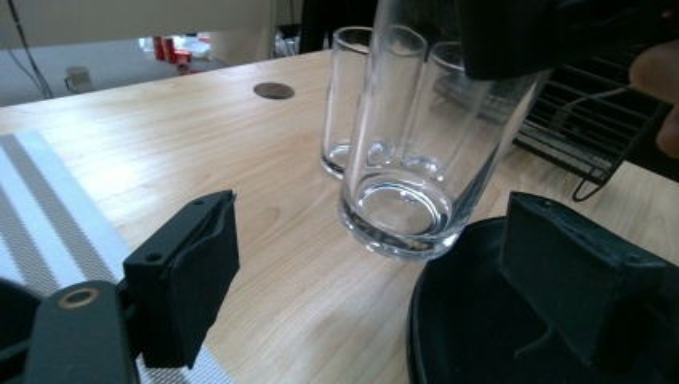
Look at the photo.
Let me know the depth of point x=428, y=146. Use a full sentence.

Point x=428, y=146 appears at a camera distance of 12.3 centimetres.

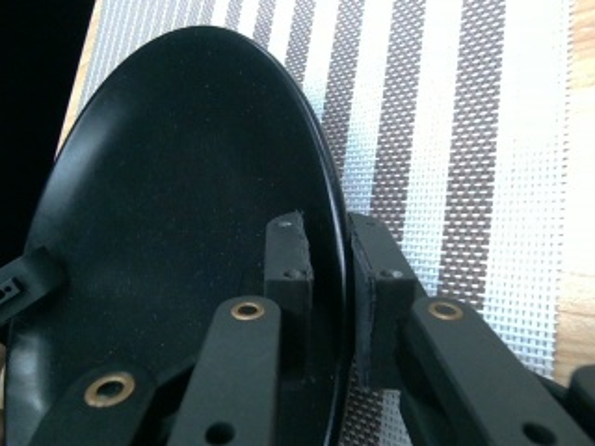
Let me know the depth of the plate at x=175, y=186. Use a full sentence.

The plate at x=175, y=186 appears at a camera distance of 17.5 centimetres.

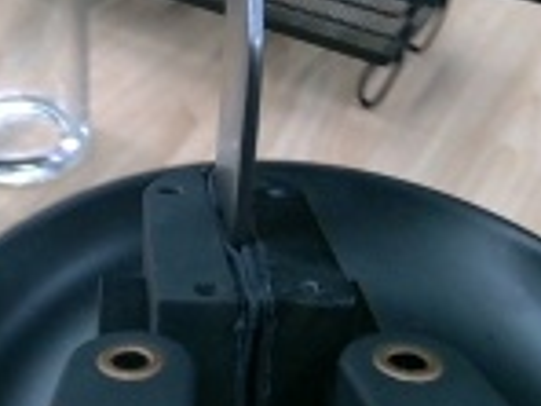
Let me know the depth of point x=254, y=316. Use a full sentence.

Point x=254, y=316 appears at a camera distance of 8.4 centimetres.

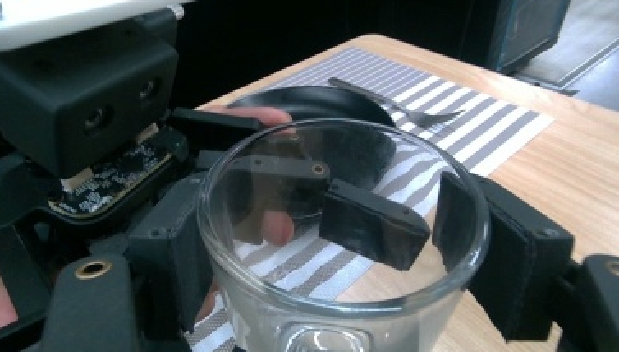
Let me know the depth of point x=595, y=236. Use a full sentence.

Point x=595, y=236 appears at a camera distance of 26.5 centimetres.

